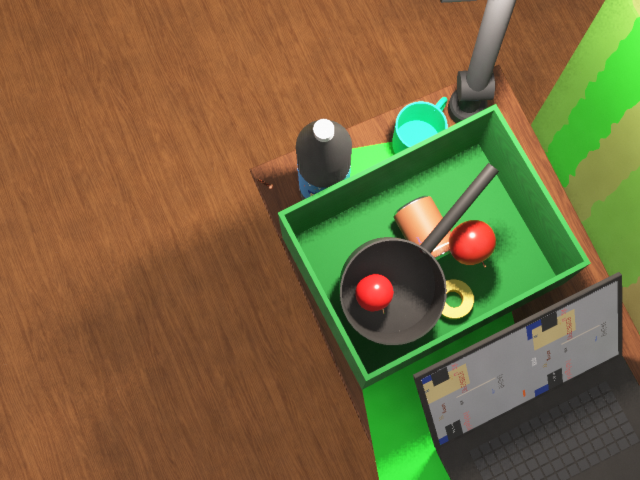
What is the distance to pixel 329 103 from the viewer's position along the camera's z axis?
2488mm

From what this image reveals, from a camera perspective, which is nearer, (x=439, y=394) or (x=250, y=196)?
(x=439, y=394)

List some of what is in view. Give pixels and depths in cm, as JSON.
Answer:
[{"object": "pot", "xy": [405, 277], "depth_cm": 160.5}, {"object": "bottle", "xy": [322, 156], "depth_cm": 144.5}]

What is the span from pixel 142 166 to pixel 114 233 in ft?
0.616

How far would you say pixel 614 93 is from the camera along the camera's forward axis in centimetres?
182.9

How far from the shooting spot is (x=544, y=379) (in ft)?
5.171

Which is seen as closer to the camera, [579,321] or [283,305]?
[579,321]

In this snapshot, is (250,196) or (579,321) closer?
(579,321)

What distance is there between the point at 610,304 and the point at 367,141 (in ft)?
1.694

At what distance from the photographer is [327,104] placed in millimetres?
2487

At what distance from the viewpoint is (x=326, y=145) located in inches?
56.24

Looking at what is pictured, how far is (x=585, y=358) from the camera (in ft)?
5.194

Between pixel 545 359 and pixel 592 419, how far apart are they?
0.155 meters

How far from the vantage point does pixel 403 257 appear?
1.603 metres

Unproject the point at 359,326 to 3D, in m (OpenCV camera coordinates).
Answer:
(0.065, 0.142, 1.570)

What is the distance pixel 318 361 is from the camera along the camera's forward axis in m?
2.333

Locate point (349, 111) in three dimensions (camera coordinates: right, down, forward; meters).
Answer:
(0.077, -0.334, 2.482)

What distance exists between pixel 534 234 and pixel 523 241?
0.078 feet
